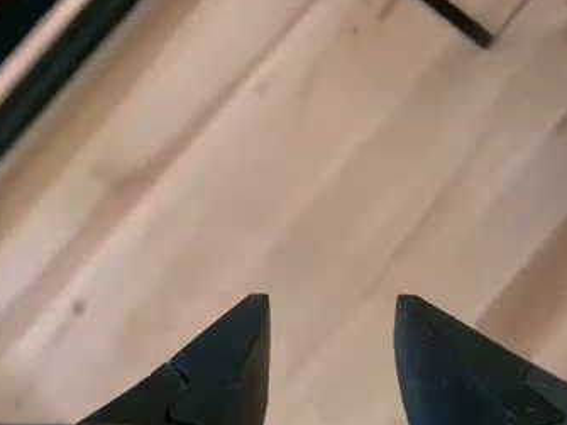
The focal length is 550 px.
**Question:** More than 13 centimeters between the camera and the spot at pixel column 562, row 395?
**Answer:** Nope.

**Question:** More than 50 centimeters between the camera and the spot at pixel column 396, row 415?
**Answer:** Nope.

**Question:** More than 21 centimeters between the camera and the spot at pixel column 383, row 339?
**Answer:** Yep.

